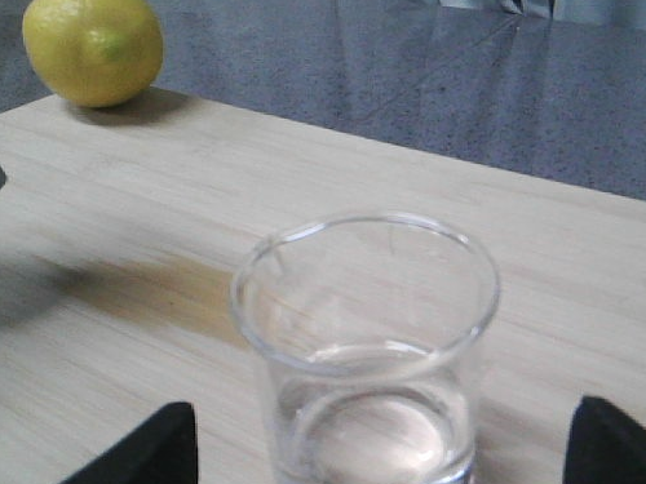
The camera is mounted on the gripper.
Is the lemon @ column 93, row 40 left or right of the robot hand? Left.
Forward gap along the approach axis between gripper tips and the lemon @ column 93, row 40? 22.5 centimeters.
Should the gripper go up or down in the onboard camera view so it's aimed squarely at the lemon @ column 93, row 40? Up.
